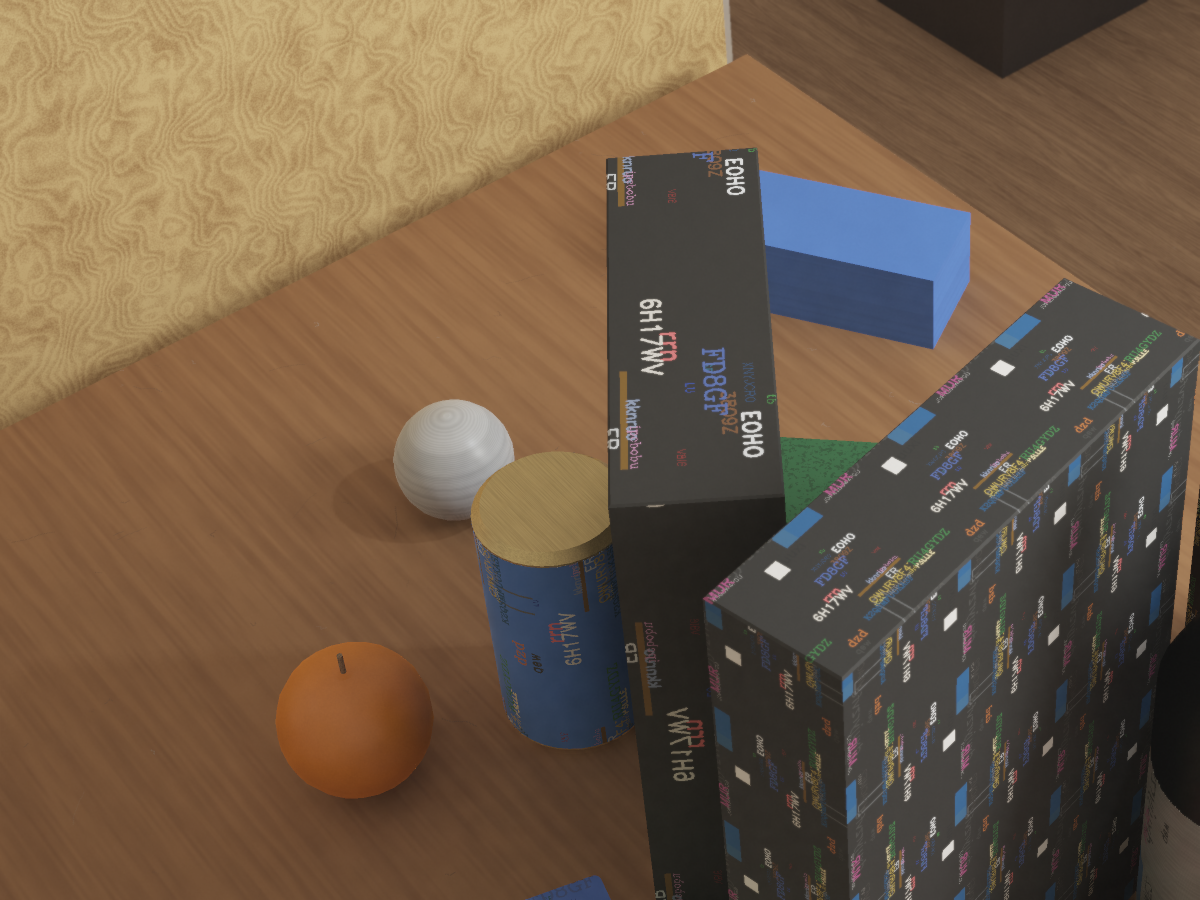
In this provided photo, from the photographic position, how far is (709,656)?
0.760 metres

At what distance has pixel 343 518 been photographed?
47.04 inches

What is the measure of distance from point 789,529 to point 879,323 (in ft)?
1.649

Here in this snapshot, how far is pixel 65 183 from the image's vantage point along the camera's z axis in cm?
125.2

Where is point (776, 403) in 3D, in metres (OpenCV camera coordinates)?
(0.058, -0.015, 0.829)

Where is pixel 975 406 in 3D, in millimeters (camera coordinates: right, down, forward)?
(119, -14, 792)

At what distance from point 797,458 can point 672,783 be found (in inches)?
11.62

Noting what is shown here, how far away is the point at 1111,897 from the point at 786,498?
0.823 ft

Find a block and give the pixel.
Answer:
(863, 259)

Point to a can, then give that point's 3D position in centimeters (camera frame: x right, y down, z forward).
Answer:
(554,599), at (-1.8, 6.0, 100.8)

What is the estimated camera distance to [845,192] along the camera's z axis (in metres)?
1.270

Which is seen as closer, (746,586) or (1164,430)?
(746,586)

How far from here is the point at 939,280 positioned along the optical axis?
4.018 ft

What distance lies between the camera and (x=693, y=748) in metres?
0.883

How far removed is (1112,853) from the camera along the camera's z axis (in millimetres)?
958

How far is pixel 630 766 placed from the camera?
1069mm

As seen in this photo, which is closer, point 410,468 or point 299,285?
point 410,468

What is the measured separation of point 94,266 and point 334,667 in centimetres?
34.3

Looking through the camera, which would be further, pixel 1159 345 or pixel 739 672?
pixel 1159 345
